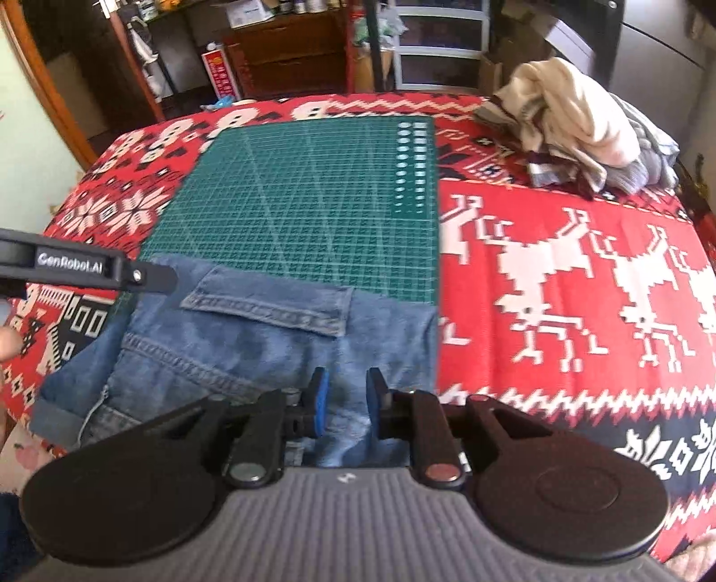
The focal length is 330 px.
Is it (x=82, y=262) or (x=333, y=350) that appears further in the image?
(x=333, y=350)

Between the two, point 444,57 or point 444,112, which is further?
point 444,57

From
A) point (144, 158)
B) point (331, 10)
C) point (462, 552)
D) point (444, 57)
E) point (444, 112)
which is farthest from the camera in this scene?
point (444, 57)

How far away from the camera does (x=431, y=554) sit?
35 millimetres

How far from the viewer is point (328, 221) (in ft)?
0.96

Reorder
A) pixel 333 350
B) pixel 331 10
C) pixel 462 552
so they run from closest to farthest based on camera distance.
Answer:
1. pixel 462 552
2. pixel 333 350
3. pixel 331 10

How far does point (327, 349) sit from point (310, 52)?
1.50 metres

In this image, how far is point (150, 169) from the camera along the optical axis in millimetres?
412

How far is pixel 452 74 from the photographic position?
130.5 cm

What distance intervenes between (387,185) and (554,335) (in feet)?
0.66

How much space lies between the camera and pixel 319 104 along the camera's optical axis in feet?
1.42

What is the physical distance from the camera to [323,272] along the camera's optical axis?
0.26 m

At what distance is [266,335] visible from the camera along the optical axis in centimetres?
20.0

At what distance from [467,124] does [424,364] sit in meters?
0.32

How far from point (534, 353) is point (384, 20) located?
4.898ft

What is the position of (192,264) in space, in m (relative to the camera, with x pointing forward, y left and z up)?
(0.250, 0.124, 0.024)

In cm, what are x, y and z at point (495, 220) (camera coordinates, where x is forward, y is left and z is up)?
(26.7, -13.2, 6.6)

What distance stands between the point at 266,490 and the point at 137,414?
0.633 ft

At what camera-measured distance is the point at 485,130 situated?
1.131ft

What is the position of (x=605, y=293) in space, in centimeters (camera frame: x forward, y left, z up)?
(21.1, -21.3, 0.1)

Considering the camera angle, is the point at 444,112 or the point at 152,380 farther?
the point at 444,112

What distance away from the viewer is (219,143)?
0.41 m

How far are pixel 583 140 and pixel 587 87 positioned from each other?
0.194 feet
